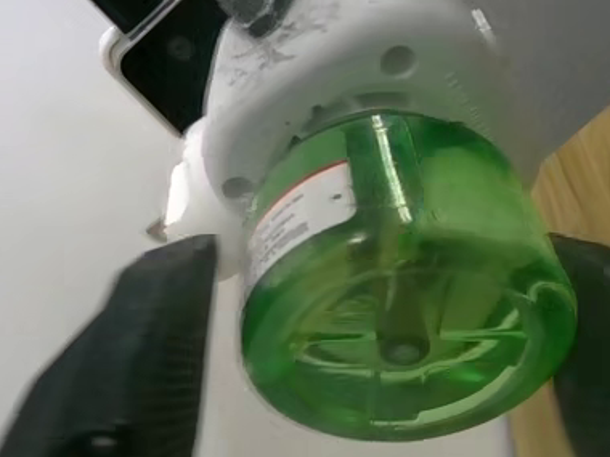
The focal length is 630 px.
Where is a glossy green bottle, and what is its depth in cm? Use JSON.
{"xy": [408, 313], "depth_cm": 7.9}
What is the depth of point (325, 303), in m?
0.078
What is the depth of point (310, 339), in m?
0.082
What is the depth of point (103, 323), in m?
0.073
